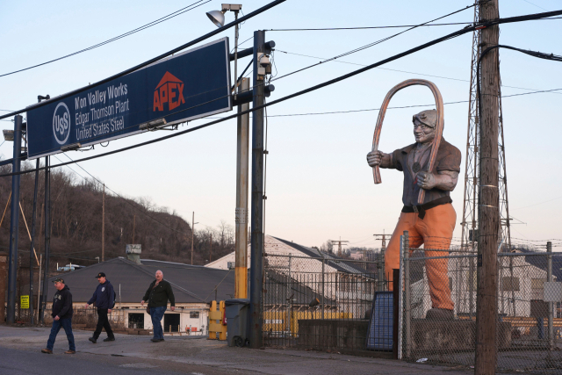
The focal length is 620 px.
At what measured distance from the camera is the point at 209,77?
584 inches

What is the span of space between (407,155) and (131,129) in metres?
7.98

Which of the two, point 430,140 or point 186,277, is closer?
point 430,140

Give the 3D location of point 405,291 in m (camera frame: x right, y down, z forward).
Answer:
(2.14, 1.79, 10.72)

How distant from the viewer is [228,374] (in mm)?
9242

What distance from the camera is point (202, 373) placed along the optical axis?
9359 millimetres

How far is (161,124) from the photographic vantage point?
15.9 m

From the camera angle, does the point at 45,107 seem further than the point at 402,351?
Yes

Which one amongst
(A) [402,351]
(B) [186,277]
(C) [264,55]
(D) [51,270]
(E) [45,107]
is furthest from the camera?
(D) [51,270]

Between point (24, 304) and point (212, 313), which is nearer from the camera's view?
point (212, 313)

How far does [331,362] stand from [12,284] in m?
14.1

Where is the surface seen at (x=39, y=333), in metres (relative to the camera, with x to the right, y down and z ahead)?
(-6.41, 3.88, 16.55)

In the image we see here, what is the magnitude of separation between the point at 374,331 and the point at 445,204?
2748 millimetres

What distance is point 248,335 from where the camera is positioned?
1273 cm

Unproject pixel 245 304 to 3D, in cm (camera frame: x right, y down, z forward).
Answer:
(-73, 241, 1285)

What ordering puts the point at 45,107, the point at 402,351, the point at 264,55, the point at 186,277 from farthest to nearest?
the point at 186,277
the point at 45,107
the point at 264,55
the point at 402,351

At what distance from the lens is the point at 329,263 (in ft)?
157

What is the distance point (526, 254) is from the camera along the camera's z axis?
906 centimetres

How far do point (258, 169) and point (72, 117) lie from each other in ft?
27.9

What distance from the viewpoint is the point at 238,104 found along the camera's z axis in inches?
567

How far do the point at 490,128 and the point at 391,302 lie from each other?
4.36m

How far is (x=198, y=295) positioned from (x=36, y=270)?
18270 mm

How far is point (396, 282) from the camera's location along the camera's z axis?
10.7 meters
